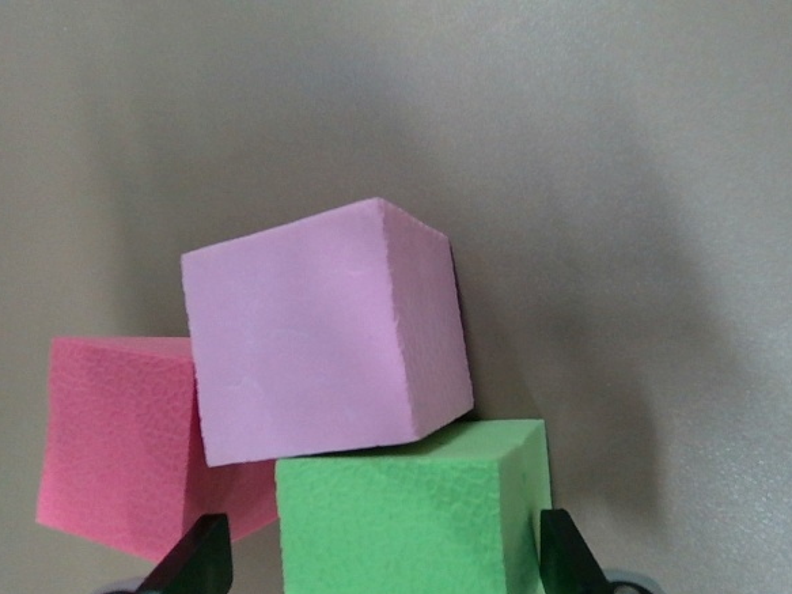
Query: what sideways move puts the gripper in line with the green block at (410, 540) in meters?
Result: 0.008 to the right
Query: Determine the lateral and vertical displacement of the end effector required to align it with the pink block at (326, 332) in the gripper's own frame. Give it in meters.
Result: 0.012 to the left and 0.063 up
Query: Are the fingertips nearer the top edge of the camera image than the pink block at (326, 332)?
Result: no
